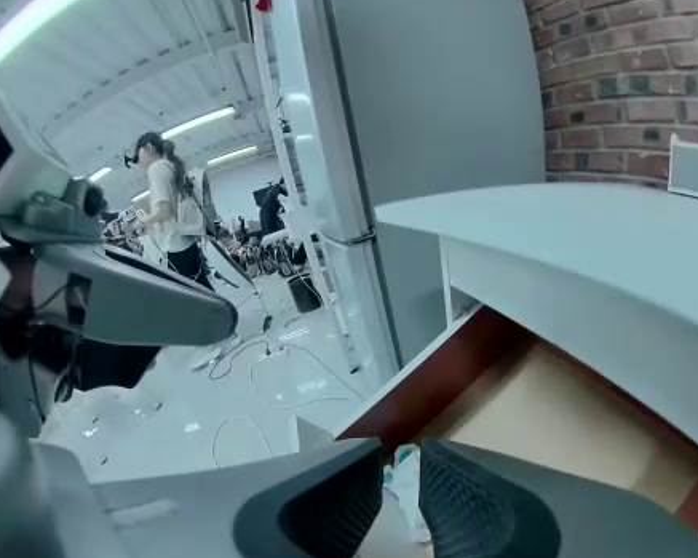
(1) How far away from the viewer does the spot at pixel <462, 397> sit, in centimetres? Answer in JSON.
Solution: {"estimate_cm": 26.7}
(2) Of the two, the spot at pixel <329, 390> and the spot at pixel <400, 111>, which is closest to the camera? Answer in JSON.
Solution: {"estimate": "spot at pixel <400, 111>"}
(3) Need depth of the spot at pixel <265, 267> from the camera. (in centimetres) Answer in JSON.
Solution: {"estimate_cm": 371.6}
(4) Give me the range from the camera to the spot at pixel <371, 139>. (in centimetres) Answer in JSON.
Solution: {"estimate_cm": 38.0}
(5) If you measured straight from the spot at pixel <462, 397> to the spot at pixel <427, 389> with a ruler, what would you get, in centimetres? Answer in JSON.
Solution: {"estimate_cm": 6.1}
